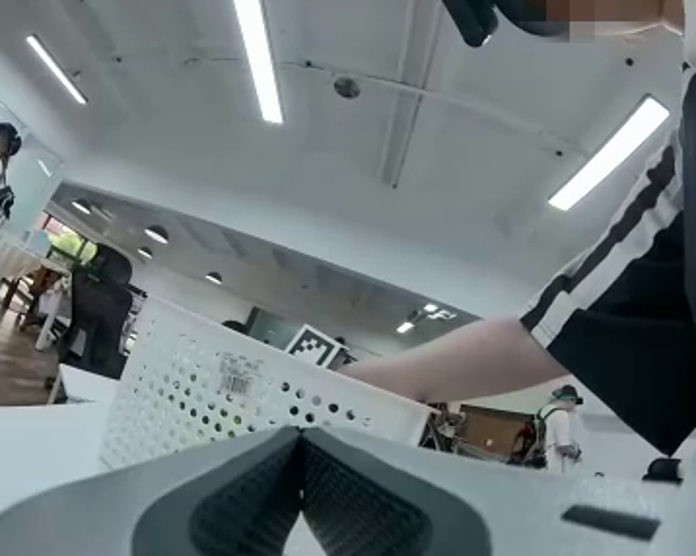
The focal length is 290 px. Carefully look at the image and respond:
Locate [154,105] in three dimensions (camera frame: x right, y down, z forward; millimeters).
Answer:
(-2911, -2756, 3596)

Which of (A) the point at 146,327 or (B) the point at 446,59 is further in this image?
(B) the point at 446,59

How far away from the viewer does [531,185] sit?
2924 mm

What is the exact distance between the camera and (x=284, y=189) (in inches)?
143.97

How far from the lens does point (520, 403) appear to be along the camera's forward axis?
3.847m

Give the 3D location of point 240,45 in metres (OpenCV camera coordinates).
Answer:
(-1.050, -2.493, 2.511)

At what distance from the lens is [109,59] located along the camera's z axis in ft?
9.117

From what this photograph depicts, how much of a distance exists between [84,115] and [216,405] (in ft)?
20.092

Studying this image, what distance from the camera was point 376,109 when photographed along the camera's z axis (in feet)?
9.517

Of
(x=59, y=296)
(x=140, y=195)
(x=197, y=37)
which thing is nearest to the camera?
(x=59, y=296)

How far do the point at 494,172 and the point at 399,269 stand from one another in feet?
4.918

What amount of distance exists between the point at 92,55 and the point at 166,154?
6.445ft

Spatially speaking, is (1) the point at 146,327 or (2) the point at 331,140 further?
(2) the point at 331,140

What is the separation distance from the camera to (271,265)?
5719 millimetres

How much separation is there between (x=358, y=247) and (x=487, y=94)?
2.050 meters

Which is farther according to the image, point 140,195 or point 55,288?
point 140,195

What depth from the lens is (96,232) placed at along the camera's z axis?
17.861ft

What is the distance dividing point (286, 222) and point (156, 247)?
4.184 m

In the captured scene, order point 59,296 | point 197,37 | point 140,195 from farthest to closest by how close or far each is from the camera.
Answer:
point 140,195, point 197,37, point 59,296

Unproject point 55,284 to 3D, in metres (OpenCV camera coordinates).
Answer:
(-2.692, 0.043, 1.927)

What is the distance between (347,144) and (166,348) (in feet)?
11.990

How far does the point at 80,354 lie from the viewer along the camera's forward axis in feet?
4.257

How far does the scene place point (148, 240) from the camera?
5684 mm
